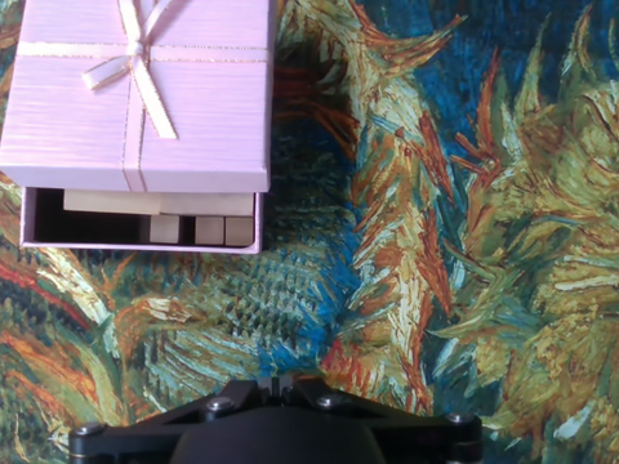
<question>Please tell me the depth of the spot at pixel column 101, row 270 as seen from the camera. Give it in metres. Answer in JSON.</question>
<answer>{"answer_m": 0.408}</answer>
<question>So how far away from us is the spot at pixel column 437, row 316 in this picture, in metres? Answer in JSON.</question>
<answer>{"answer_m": 0.421}</answer>
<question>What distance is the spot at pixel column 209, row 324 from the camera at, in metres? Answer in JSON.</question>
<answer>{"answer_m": 0.410}</answer>
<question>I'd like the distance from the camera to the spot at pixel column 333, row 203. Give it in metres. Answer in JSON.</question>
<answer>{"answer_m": 0.419}</answer>
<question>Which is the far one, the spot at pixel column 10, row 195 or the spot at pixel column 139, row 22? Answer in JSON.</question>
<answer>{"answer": "spot at pixel column 10, row 195"}</answer>
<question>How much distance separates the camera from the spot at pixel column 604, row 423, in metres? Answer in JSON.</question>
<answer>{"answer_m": 0.426}</answer>
